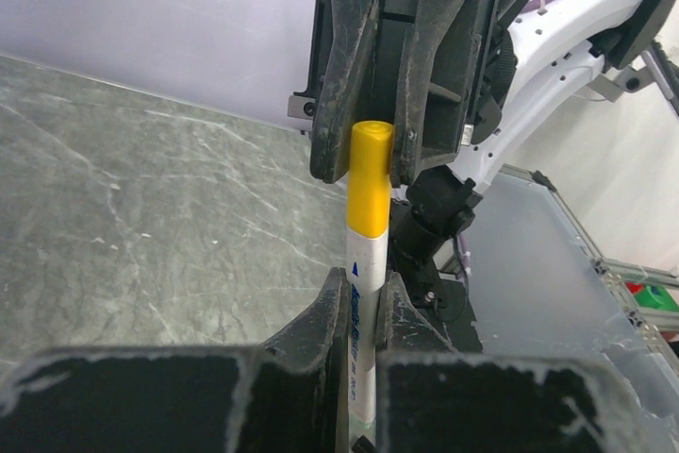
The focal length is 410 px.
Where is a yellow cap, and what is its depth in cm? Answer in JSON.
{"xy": [371, 132], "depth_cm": 10.5}
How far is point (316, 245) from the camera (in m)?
0.519
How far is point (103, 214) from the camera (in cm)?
41.2
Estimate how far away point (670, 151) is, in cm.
123.1
